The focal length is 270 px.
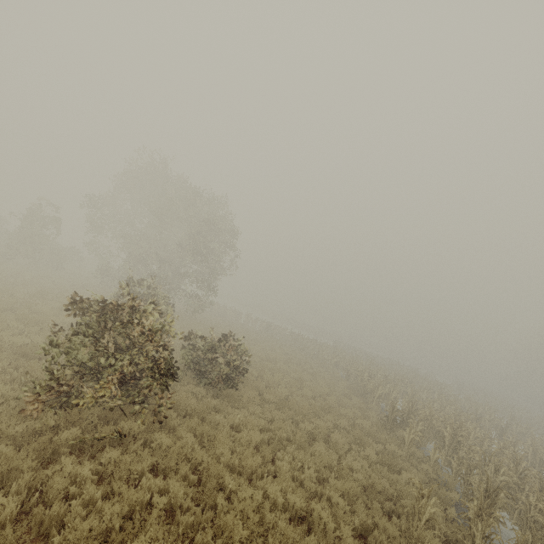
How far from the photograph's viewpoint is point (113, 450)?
5.91 metres

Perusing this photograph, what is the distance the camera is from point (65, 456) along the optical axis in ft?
17.3

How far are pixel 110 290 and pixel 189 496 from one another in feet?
83.0

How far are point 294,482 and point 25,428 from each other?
658cm

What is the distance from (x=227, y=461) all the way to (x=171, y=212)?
73.5 feet

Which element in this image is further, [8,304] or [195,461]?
[8,304]

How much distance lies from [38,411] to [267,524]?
218 inches

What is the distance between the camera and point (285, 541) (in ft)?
16.6

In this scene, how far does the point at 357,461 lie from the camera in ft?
29.2

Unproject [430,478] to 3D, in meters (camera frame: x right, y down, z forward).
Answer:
(6.08, 7.94, 10.43)

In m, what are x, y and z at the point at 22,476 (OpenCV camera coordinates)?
(-4.37, 3.58, 4.77)

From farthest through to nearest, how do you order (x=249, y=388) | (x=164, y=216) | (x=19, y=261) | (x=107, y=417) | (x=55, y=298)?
(x=19, y=261) → (x=164, y=216) → (x=55, y=298) → (x=249, y=388) → (x=107, y=417)

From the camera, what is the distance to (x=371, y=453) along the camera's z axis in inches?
382

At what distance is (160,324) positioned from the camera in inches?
277

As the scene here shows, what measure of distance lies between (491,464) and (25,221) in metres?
34.9

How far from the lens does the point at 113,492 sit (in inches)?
214

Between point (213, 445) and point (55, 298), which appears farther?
point (55, 298)

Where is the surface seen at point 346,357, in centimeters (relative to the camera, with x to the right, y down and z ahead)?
(785, 902, 2872)

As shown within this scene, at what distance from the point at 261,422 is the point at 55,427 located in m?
6.18

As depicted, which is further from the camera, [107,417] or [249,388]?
[249,388]

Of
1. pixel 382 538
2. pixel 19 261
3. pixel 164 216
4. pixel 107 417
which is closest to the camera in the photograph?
pixel 382 538

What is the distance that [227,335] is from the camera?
41.6 ft
